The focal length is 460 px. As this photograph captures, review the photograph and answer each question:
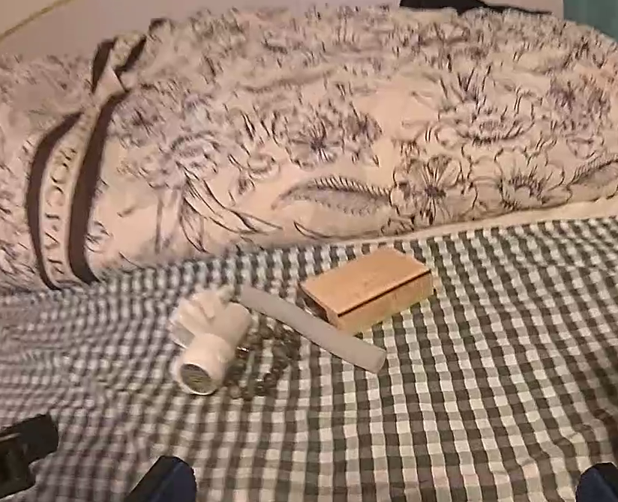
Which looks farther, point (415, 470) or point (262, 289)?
point (262, 289)

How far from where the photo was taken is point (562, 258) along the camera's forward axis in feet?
1.372

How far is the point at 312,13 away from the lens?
2.638 feet

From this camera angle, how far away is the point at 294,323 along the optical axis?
423 mm

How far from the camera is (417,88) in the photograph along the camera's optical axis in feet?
1.888

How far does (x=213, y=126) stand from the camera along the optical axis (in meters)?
0.589

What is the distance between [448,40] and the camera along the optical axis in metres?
0.671

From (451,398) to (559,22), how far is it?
0.747 m

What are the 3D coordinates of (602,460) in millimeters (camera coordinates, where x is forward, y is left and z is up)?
(222, -179, -125)

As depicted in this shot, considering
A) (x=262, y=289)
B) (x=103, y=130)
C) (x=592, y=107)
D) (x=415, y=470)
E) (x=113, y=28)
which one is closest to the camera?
(x=415, y=470)

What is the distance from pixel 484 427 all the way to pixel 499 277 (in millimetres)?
181

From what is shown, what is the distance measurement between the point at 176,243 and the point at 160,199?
0.062 m

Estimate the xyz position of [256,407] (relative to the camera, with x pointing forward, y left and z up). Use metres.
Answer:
(0.346, 0.043, -0.119)

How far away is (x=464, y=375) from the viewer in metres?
0.326

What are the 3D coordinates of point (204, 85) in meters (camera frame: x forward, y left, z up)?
(0.682, 0.168, 0.260)

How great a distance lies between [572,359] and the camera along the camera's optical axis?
12.18 inches

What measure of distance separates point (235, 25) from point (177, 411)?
2.393 feet

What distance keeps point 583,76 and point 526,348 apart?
0.495 metres

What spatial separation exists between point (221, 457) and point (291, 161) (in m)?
0.349

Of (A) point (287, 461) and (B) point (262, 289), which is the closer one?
(A) point (287, 461)

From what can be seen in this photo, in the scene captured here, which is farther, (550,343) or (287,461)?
(550,343)

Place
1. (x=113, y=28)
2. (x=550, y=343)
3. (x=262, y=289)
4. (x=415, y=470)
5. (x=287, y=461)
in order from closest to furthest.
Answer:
(x=415, y=470) < (x=287, y=461) < (x=550, y=343) < (x=262, y=289) < (x=113, y=28)

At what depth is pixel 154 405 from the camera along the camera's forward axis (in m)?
0.368
